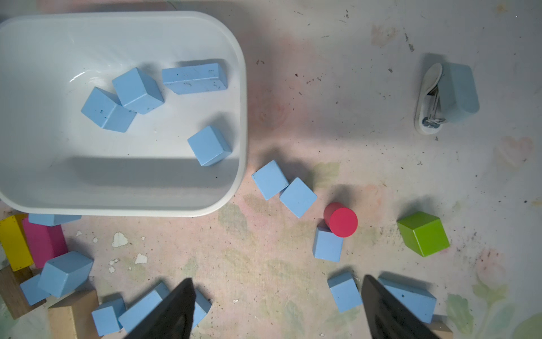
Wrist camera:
closer to the fingertips — the blue block located at 136,87 or the blue cube located at 202,78? the blue cube
Can you tell me whether the blue brick located at 66,270 or the green wooden cube located at 420,227 is closer to the gripper's fingertips? the green wooden cube
